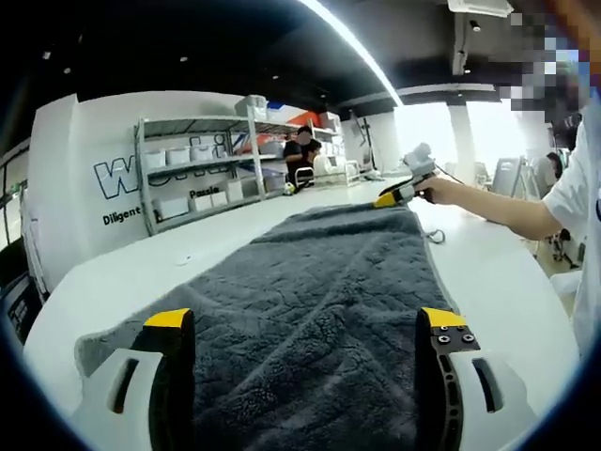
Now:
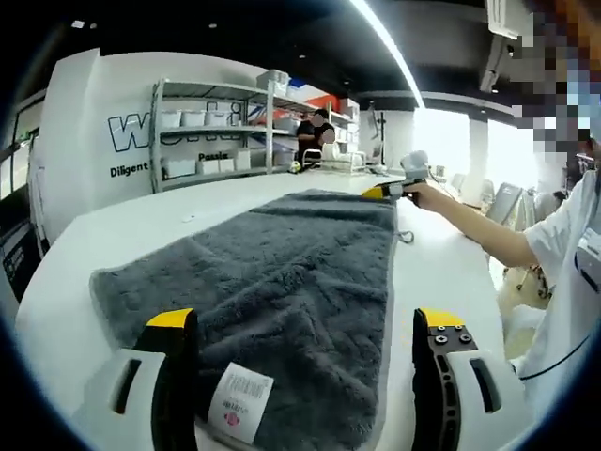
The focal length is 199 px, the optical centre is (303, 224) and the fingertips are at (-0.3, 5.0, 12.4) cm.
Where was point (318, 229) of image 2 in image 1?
[337, 249]
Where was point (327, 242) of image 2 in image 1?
[357, 264]
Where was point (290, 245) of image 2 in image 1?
[311, 277]
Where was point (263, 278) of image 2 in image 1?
[291, 332]
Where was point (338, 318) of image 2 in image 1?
[409, 363]
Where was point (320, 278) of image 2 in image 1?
[365, 314]
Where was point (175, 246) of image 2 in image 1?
[170, 298]
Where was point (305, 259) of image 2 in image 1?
[341, 294]
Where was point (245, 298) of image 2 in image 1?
[273, 368]
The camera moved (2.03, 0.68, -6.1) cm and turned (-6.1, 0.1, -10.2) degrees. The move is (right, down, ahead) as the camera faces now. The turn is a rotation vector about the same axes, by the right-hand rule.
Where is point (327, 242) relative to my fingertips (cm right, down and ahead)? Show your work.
Match in image 1: (357, 264)
Lens distortion: small
Without the rotation = (357, 264) rotated by (6.1, -0.1, 10.2) degrees = (350, 251)
Shift in x = 350 - 327 = 23 px
Pixels from centre = 350 - 303 = 47 px
Depth = (focal length * move right - pixels from centre * move ahead) / shift = (199 * 2.03 - 47 * (-6.1)) / 23 = (403.97 - (-286.7)) / 23 = 690.67 / 23 = 30.0 cm
Right of the camera = (x - centre x) * depth / focal length = (327 - 303) * 30.0 / 199 = 3.6 cm
Down from the camera = (y - centre y) * depth / focal length = (242 - 224) * 30.0 / 199 = 2.7 cm
From the fingertips = (right, down, depth) - fingertips = (3.6, 2.7, 30.0) - (-0.3, 5.0, 12.4) = (3.9, -2.3, 17.6) cm
Between the fingers? no
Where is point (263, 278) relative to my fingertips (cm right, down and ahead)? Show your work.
Match in image 1: (291, 332)
Lens distortion: too large to triangulate
Estimated depth ~ 21.1 cm
Right of the camera ~ -4.5 cm
Down from the camera ~ 5.9 cm
From the fingertips = (right, down, depth) - fingertips = (-4.5, 5.9, 21.1) - (-0.3, 5.0, 12.4) = (-4.2, 0.9, 8.7) cm
Between the fingers? no
